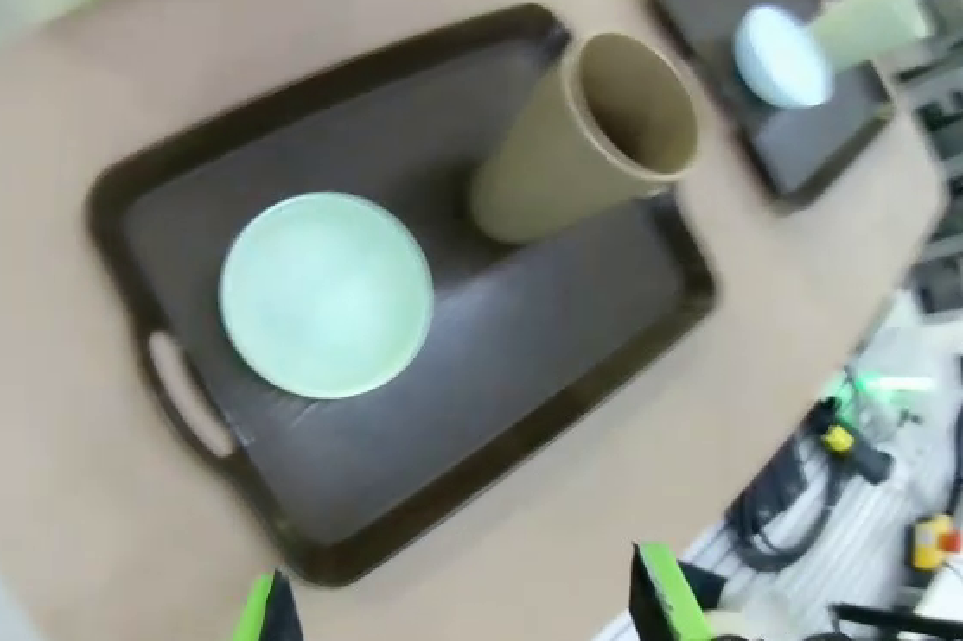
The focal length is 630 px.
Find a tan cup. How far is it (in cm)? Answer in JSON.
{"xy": [619, 123], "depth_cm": 34.7}
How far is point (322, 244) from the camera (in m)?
0.379
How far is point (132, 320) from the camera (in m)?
0.343
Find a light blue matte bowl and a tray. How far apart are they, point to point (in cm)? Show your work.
Light blue matte bowl: at (327, 282), depth ≈ 38.0 cm
Tray: at (542, 325), depth ≈ 46.0 cm
Difference in the image plane ≈ 14.8 cm
Depth difference = 46.0 − 38.0 = 8.0 cm
Distance = √(difference in the image plane² + depth difference²) = √(14.8² + 8.0²) = 16.8 cm
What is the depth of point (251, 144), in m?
0.383
